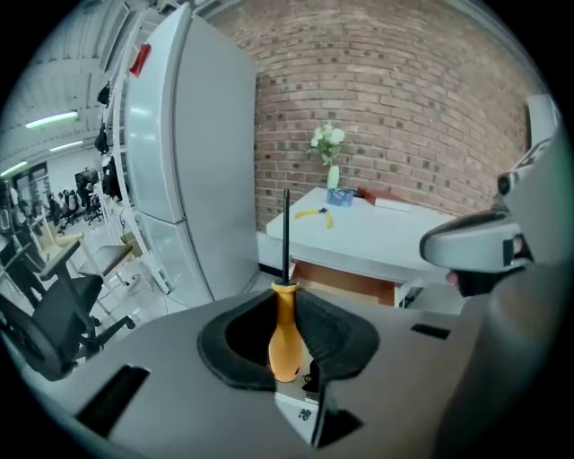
1. Work out how far point column 291, row 231 is from the screwdriver seen at column 285, row 330. In cm, please.
18.4 centimeters
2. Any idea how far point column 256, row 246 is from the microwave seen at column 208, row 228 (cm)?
I can't spot any microwave.
